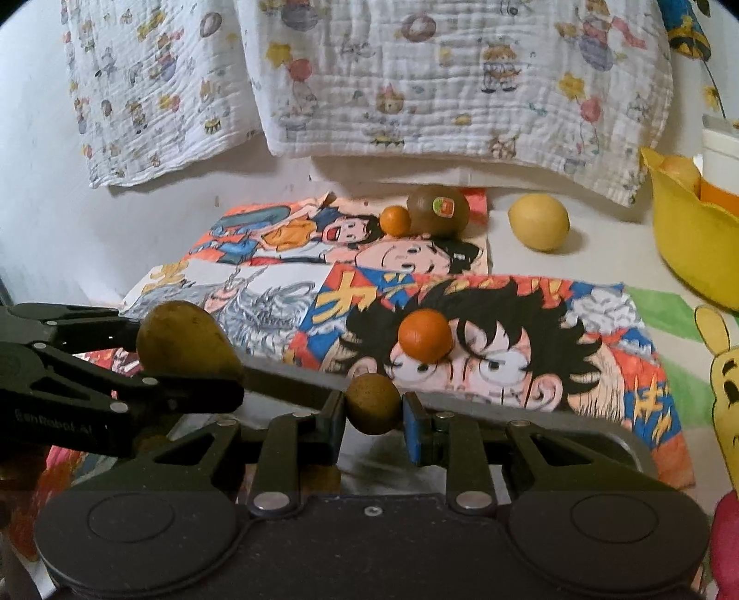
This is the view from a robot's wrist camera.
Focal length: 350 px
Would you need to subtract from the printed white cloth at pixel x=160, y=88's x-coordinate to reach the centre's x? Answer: no
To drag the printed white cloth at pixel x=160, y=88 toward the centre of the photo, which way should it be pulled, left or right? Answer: right
